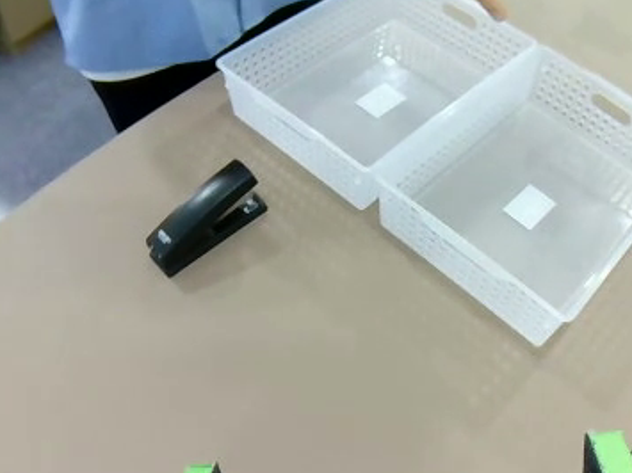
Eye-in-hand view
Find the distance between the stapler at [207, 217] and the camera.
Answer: 571 mm.
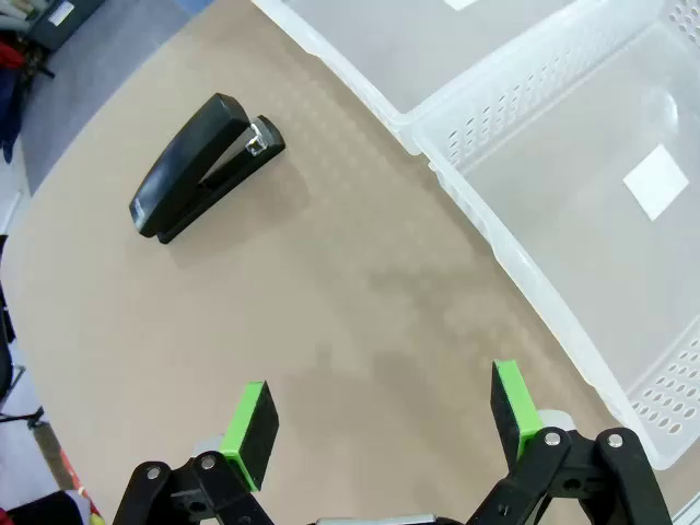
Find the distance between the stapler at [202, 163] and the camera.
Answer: 232 mm.
